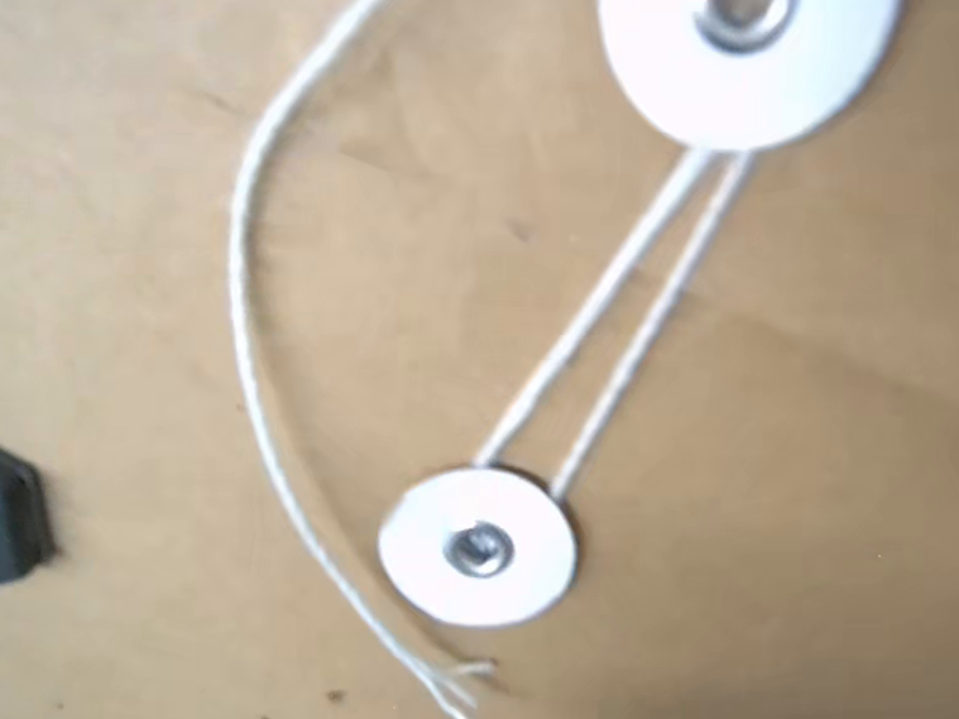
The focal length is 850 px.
How wide should I open the fingers to get around the small disc seen at 478,537?
About 2.3 cm

Estimate how far from the lens the small disc seen at 478,537 is.
About 10.1 cm

